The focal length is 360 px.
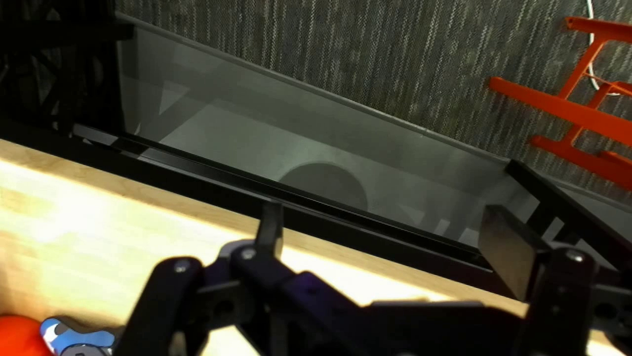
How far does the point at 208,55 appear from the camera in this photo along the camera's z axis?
1275mm

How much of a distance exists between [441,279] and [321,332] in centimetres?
37.8

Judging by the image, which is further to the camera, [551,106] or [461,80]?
[461,80]

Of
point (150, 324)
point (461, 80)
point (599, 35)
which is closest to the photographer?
point (150, 324)

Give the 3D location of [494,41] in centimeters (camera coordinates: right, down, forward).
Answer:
(58.3, -44.8, 118.6)

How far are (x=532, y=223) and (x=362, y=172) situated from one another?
1.940 ft

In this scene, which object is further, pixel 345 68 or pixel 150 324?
pixel 345 68

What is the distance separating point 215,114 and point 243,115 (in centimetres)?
10.9

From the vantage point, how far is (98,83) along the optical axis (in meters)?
1.258

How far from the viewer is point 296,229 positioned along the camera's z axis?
41.9 centimetres

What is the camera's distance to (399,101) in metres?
1.285

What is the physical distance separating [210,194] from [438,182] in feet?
3.745

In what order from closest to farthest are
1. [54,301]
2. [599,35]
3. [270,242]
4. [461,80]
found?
[270,242] < [54,301] < [599,35] < [461,80]

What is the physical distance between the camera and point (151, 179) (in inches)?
15.95

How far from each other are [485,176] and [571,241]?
0.383 m

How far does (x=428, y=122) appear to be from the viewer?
4.294 feet

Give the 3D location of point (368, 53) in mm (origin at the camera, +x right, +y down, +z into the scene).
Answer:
(175, -425, 1228)

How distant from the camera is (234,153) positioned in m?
1.405

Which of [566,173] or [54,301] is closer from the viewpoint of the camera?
[54,301]

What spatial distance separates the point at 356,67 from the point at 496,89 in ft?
1.530

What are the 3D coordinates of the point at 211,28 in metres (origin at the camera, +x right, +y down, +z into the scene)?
(-0.359, -0.513, 1.237)

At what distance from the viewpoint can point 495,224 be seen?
148mm

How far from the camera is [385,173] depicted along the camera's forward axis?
1.394m
